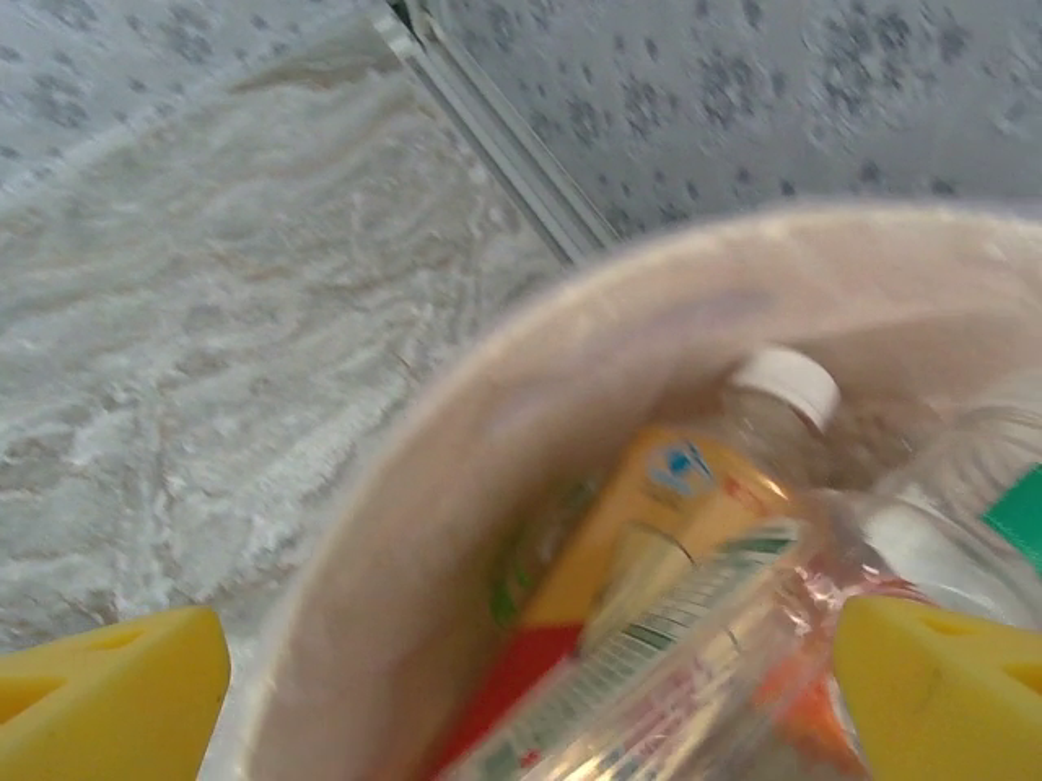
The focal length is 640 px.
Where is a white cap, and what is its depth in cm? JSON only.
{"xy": [783, 373], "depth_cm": 18.4}
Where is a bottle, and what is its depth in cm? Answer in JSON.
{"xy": [718, 472], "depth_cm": 15.7}
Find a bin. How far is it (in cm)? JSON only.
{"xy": [914, 300], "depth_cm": 15.4}
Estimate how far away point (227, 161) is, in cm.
52.2
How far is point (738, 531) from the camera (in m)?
0.149
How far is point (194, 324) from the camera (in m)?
0.476
